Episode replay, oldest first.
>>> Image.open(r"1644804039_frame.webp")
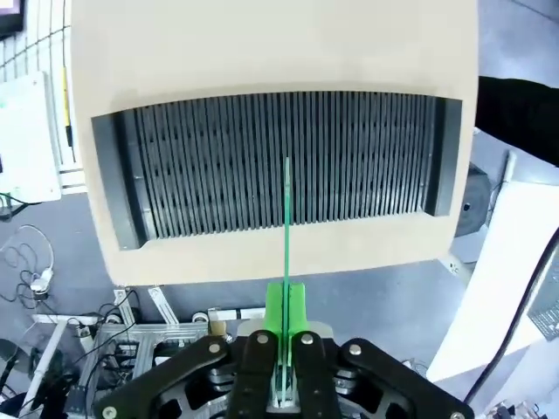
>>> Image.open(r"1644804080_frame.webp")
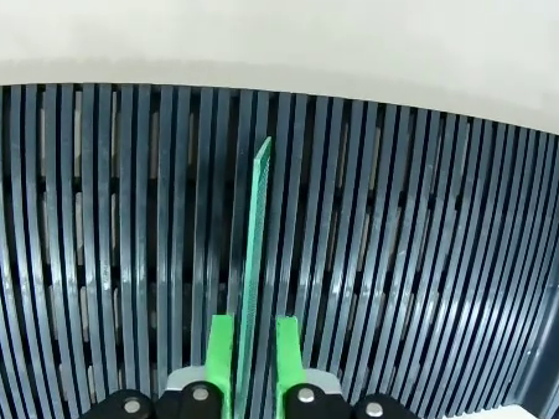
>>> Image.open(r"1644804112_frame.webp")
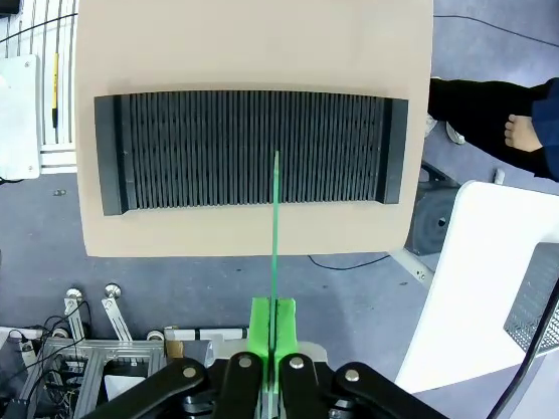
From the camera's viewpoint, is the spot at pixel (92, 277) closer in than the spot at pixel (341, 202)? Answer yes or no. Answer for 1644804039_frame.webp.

No

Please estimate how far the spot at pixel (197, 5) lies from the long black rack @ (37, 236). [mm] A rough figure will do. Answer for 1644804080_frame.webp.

123 millimetres

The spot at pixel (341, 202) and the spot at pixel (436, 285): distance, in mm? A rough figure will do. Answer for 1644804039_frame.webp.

1702 millimetres

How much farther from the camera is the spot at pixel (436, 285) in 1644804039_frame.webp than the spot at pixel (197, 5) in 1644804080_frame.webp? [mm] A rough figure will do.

1607 millimetres

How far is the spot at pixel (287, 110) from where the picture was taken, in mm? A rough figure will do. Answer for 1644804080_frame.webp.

179 millimetres

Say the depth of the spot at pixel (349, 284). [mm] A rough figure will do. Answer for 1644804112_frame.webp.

1786 millimetres

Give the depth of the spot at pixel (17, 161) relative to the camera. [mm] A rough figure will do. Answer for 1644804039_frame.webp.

436 millimetres

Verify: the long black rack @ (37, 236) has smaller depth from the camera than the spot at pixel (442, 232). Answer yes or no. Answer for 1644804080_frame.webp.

Yes

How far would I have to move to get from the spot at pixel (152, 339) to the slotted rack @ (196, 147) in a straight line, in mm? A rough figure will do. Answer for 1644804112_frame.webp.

1380 millimetres

